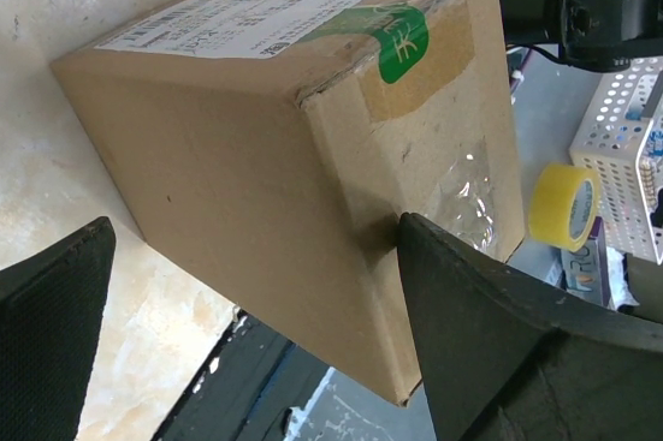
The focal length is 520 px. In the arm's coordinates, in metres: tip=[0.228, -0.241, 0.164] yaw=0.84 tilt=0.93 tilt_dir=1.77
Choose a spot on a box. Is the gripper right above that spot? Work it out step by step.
Box: at (292, 105)
Where the gripper would land: (71, 158)
Error right in the picture ≈ -0.007 m, ignoring height (the point only appears right of the landing spot because of the viewpoint)
Error up in the picture ≈ 0.036 m
Picture right, in the arm's axes = (cos(yaw), sin(yaw)) = (cos(0.84), sin(0.84)) = (0.667, 0.745)
Picture up, in the arm's axes = (-sin(yaw), cos(yaw)) = (-0.745, 0.667)
Move = error right × picture right + error up × picture up = -0.007 × (0.667, 0.745) + 0.036 × (-0.745, 0.667) = (-0.031, 0.019) m
New position = tip + move = (0.228, -0.241) + (-0.031, 0.019) = (0.197, -0.222) m
Length of the move = √((-0.031)² + 0.019²) = 0.036 m
Lined up (within 0.02 m)? 0.036 ≥ 0.02, so no
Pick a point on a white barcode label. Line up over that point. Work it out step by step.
White barcode label: at (243, 22)
Where the gripper would land: (71, 158)
Error right in the picture ≈ 0.028 m
Error up in the picture ≈ 0.061 m
Picture right, in the arm's axes = (cos(yaw), sin(yaw)) = (cos(0.84), sin(0.84)) = (0.667, 0.745)
Picture up, in the arm's axes = (-sin(yaw), cos(yaw)) = (-0.745, 0.667)
Move = error right × picture right + error up × picture up = 0.028 × (0.667, 0.745) + 0.061 × (-0.745, 0.667) = (-0.027, 0.062) m
New position = tip + move = (0.228, -0.241) + (-0.027, 0.062) = (0.201, -0.179) m
Length of the move = √((-0.027)² + 0.062²) = 0.068 m
Lined up to begin with (within 0.02 m)? 0.068 ≥ 0.02, so no
